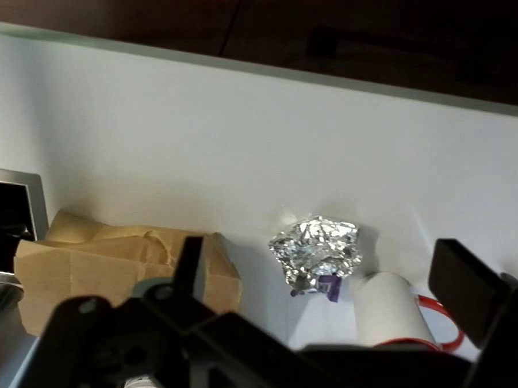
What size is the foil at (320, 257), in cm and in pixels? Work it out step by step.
True size: about 10.3 cm
Edge pixels: (271, 250), (359, 263)
Size in the image = sqrt((359 - 271)^2 + (263 - 250)^2) = 89 px
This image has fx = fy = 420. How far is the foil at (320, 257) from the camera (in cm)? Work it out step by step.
Depth = focal length * true size / size in the image = 420 * 10.3 / 89 = 48.6 cm
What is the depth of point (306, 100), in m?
0.411
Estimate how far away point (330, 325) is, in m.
0.593
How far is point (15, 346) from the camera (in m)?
0.578
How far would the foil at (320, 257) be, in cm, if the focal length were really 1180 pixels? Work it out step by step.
Depth = focal length * true size / size in the image = 1180 * 10.3 / 89 = 136.6 cm
